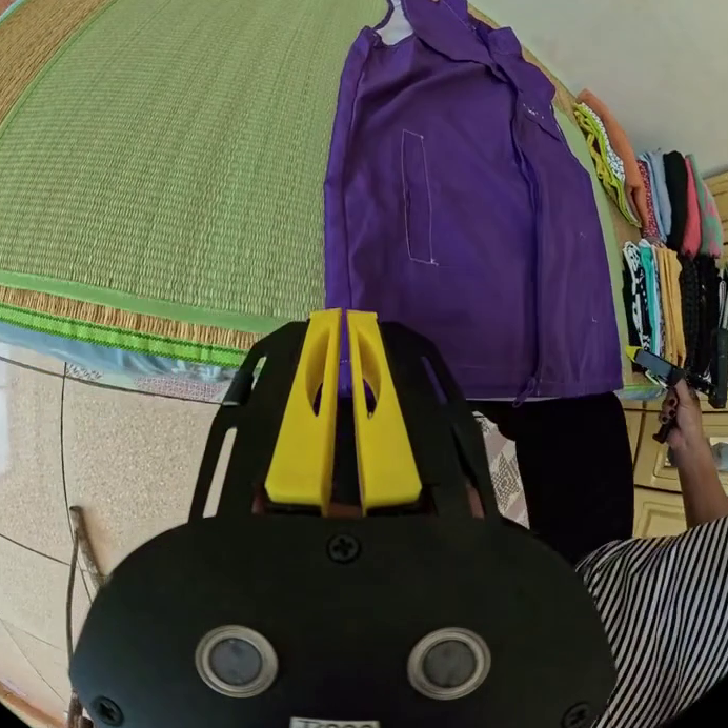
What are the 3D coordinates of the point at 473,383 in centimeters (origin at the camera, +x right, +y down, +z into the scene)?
(11.1, 2.1, 28.8)

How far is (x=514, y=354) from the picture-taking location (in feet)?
1.024

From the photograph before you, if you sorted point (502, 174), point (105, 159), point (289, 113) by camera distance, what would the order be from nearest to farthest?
point (105, 159), point (289, 113), point (502, 174)

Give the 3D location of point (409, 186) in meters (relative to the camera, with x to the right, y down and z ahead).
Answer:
(0.052, -0.188, 0.278)

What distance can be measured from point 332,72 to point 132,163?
0.877 feet

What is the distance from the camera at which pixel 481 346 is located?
0.292 m

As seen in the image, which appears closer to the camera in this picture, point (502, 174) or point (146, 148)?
point (146, 148)

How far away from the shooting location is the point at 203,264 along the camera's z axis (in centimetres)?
20.7

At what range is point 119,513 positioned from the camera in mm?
613

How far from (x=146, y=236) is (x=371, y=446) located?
9.64 inches

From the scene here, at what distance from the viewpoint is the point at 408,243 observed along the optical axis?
27.2 centimetres

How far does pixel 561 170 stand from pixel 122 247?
2.309ft

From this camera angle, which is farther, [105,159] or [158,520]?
[158,520]

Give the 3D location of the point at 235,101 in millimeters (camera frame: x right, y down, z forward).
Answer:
(-131, -268, 206)

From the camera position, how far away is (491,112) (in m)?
0.342

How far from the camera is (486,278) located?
11.69 inches

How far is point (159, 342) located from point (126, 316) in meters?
0.036

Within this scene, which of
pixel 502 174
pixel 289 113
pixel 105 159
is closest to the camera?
pixel 105 159

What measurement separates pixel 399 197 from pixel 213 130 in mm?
203

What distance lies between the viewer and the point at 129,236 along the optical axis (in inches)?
7.05

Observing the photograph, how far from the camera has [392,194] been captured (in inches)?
10.55

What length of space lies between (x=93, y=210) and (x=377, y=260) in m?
0.266

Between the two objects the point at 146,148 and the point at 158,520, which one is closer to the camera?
the point at 146,148
